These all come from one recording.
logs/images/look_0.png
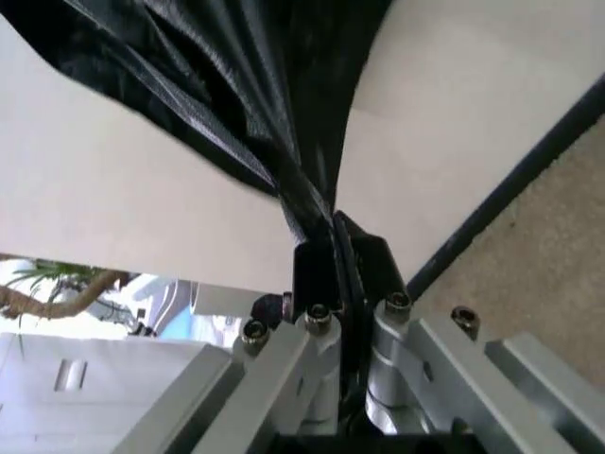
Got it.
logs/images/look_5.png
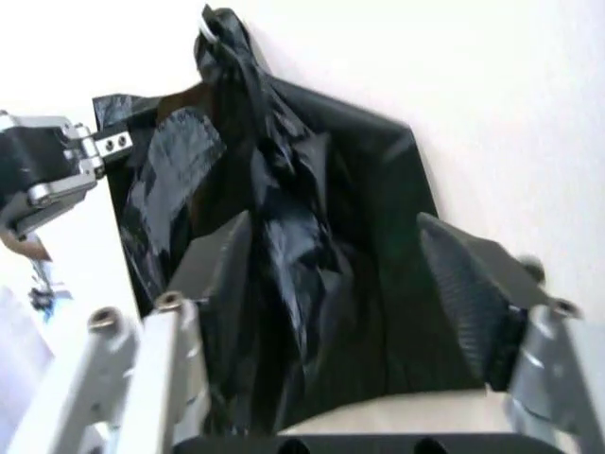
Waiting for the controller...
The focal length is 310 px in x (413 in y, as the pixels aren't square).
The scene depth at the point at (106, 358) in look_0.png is 100.1 cm.
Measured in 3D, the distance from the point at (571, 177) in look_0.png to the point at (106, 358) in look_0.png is 124.5 cm.
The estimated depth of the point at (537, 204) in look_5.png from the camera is 30.1 cm.
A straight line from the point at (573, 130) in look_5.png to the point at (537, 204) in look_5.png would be 5.6 cm long.
